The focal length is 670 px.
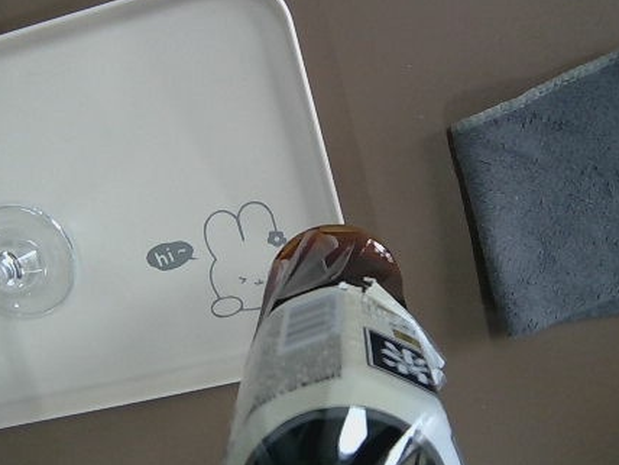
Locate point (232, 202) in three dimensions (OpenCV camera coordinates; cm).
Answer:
(-4.4, -1.7, 37.6)

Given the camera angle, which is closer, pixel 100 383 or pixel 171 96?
pixel 171 96

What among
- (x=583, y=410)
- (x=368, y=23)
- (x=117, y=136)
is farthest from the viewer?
(x=583, y=410)

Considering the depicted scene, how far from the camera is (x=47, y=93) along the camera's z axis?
367mm

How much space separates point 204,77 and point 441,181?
0.14 m

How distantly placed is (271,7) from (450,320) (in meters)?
0.20

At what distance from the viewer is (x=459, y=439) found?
1.334 feet

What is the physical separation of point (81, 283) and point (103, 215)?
45 mm

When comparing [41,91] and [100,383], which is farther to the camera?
[100,383]

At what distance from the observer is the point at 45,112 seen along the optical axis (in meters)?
0.37

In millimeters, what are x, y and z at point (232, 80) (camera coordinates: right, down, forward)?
(-42, -82, 358)

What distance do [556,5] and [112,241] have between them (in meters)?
0.27

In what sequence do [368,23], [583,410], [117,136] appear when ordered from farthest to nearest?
[583,410] → [117,136] → [368,23]

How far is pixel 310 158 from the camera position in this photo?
1.202 feet

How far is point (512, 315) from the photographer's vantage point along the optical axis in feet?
1.19

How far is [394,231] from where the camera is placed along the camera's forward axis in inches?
14.78

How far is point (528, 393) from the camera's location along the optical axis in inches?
15.56

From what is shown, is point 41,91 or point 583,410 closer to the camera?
point 41,91

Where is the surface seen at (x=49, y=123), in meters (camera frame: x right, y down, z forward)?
(-0.147, -0.061, 0.371)

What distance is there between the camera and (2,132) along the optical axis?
0.38 m

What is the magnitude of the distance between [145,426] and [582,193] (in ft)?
0.95

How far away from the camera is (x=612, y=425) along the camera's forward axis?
0.40 metres

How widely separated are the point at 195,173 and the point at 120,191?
0.05m
